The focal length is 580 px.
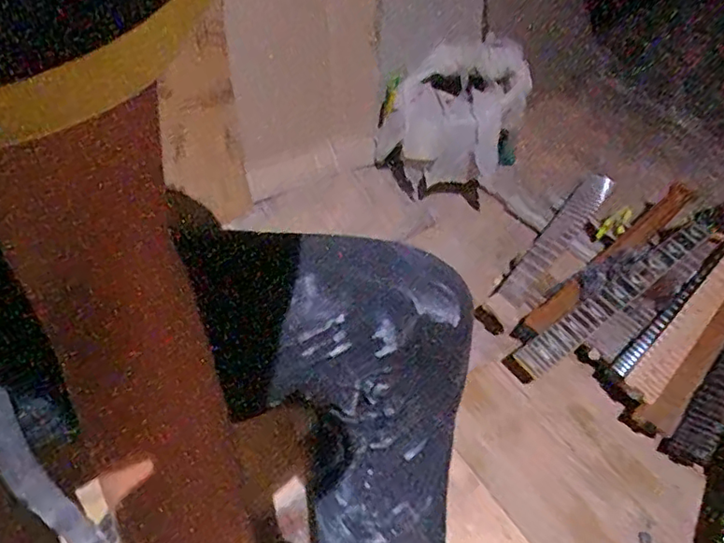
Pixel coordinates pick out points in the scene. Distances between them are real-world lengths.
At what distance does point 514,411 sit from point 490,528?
0.205 m

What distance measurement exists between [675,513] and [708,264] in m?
0.443

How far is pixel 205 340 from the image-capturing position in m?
0.426

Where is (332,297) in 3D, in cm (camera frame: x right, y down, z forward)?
(-2.2, 1.9, 42.6)

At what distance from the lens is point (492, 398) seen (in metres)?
1.016

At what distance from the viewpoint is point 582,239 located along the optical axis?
48.79 inches

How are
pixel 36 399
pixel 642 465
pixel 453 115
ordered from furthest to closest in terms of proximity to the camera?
pixel 453 115 → pixel 642 465 → pixel 36 399

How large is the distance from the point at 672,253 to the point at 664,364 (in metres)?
0.269

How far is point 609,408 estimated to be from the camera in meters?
0.994

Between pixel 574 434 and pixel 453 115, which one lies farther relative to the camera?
pixel 453 115

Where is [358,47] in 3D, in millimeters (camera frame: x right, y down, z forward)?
(-8, -501, 1302)

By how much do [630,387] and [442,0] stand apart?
2.699ft

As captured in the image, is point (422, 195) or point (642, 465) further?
point (422, 195)

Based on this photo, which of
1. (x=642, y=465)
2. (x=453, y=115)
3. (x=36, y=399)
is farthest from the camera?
(x=453, y=115)

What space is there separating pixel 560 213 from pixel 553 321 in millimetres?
358

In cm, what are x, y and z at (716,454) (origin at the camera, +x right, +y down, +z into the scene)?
(55.9, 28.9, 92.3)

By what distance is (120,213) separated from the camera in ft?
1.323

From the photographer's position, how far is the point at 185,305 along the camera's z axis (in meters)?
0.423

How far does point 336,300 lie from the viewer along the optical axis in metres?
0.425

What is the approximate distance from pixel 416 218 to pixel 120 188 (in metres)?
0.940

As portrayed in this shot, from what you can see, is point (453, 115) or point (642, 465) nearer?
point (642, 465)

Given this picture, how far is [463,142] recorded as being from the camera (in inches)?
47.48

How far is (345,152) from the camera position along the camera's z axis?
136.2cm
